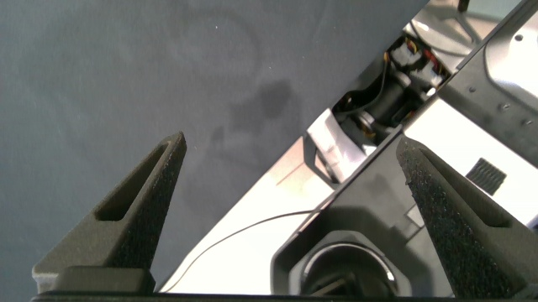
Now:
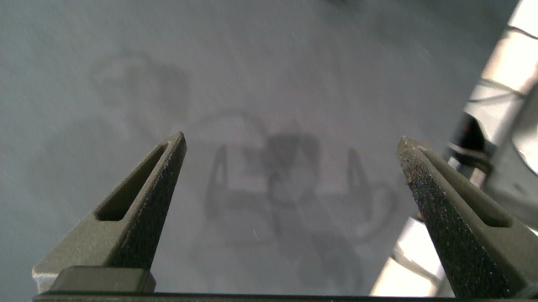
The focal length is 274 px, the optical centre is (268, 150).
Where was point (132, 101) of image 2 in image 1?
out of view
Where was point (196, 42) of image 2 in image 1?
out of view
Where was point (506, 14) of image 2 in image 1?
out of view
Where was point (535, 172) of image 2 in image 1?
[492, 82]
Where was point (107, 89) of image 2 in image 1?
out of view
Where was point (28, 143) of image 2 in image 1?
out of view
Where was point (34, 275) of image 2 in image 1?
on the gripper
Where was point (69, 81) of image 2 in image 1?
out of view
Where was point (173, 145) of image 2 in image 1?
on the gripper
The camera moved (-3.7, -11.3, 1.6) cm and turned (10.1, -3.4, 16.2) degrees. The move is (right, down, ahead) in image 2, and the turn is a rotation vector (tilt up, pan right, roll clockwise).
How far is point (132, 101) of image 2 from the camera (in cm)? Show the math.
Same point in image 1: out of view, so can't triangulate
Depth ≈ 21.6 cm
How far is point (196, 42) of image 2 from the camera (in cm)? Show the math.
Same point in image 1: out of view, so can't triangulate
Depth ≈ 21.8 cm
